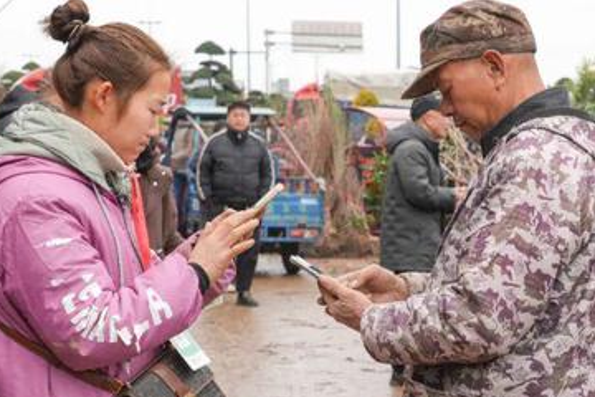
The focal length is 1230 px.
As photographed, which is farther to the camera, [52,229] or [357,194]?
[357,194]

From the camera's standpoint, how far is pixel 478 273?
2.36 m

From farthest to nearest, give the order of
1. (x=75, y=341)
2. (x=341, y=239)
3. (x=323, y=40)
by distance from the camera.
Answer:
(x=323, y=40) > (x=341, y=239) > (x=75, y=341)

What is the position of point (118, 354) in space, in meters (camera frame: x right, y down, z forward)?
(-0.33, 0.29, 2.29)

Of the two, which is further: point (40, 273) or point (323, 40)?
point (323, 40)

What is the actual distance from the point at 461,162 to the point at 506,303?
874cm

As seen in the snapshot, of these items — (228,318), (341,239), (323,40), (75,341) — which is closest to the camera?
(75,341)

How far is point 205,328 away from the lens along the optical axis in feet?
32.5

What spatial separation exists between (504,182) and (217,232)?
592 millimetres

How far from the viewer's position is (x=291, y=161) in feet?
53.8

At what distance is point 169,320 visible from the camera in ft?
7.69

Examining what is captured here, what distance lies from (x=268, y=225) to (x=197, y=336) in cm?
391

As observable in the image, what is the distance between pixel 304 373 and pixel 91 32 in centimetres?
584

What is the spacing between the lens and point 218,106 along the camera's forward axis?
1867 cm

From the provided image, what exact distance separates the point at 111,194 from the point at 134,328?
1.12ft

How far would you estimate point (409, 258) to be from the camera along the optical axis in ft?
25.1

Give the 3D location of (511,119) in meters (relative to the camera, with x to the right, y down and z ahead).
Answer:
(0.44, -0.16, 2.56)

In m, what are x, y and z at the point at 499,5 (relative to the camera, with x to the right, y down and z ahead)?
(0.43, -0.40, 2.60)

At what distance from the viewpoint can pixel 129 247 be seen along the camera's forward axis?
8.31 feet

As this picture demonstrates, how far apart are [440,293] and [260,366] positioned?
603 cm

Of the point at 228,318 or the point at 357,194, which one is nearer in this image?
the point at 228,318

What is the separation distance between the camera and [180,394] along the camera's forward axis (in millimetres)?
2454

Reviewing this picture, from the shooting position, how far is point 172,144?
1487 centimetres
